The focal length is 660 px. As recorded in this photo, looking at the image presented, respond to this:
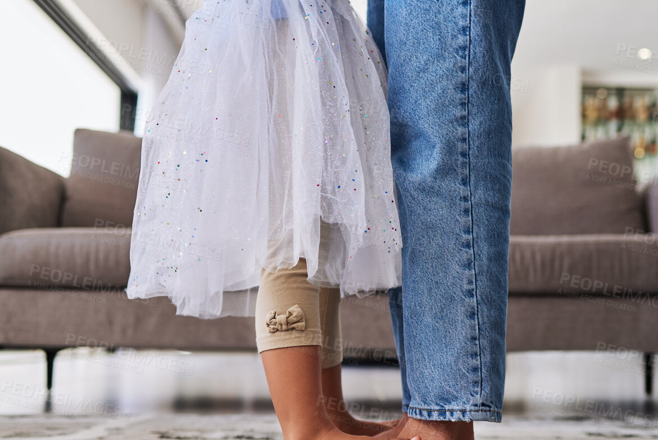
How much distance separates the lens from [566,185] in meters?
2.19

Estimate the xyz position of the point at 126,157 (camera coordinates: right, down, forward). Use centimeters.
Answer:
(-71, -22, 238)

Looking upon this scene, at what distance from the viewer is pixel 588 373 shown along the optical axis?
2958 millimetres

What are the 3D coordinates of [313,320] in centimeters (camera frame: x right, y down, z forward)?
(-2, 11, 73)

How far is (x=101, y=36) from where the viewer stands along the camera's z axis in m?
4.90

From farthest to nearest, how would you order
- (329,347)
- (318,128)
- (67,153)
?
(67,153), (329,347), (318,128)

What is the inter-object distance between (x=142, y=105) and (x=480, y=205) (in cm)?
547

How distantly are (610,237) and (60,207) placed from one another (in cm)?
166

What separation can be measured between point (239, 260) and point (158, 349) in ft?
2.94

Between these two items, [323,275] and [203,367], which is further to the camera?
[203,367]

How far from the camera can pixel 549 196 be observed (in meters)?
2.19

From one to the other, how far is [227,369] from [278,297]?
2383mm

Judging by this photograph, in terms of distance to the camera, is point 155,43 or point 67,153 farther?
point 155,43

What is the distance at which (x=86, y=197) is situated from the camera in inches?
86.1

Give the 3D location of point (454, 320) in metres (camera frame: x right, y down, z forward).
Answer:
(0.14, 0.11, 0.72)

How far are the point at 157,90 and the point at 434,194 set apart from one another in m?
5.68

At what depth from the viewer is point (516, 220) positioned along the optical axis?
7.22ft

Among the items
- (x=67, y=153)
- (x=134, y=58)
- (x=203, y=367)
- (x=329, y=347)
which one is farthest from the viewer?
(x=134, y=58)

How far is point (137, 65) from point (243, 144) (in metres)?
5.32

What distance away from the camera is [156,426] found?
1272 millimetres

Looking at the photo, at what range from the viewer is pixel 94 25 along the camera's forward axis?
472 cm

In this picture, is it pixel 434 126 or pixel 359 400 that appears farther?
pixel 359 400

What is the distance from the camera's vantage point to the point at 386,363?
2.71 m
